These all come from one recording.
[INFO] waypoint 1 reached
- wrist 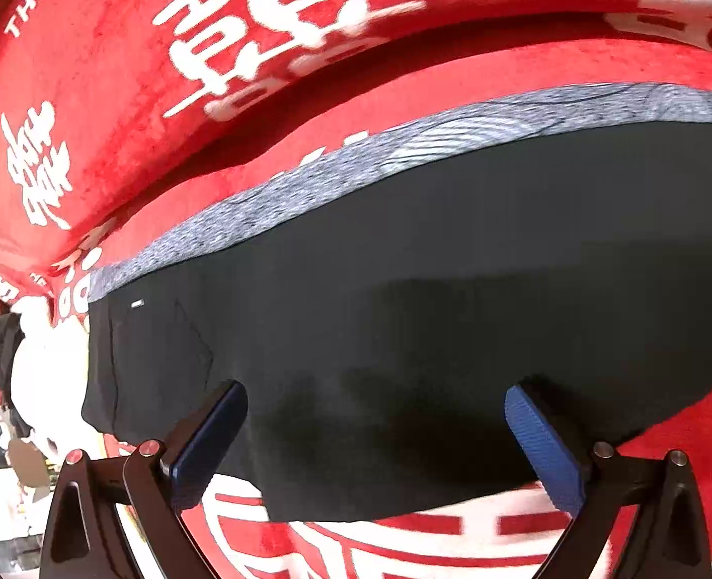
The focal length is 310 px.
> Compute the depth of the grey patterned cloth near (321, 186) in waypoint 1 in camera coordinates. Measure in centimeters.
Roughly 17.5 centimeters from the viewpoint.
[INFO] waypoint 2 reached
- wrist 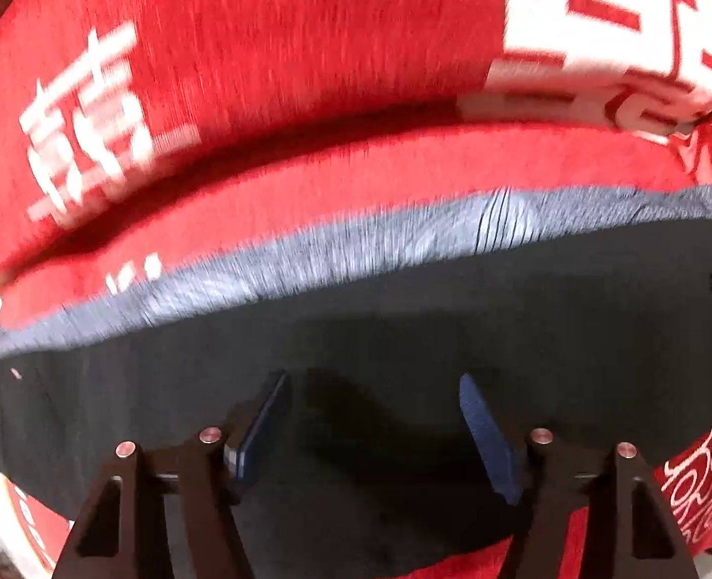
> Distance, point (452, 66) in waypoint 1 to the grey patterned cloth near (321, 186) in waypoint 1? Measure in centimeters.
approx 12.6 centimeters
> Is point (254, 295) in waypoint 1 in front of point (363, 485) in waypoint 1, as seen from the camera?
no
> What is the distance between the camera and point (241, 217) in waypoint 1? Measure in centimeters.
The depth is 20.5 centimeters.
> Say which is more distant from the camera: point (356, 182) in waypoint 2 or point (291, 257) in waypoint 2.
That would be point (356, 182) in waypoint 2.
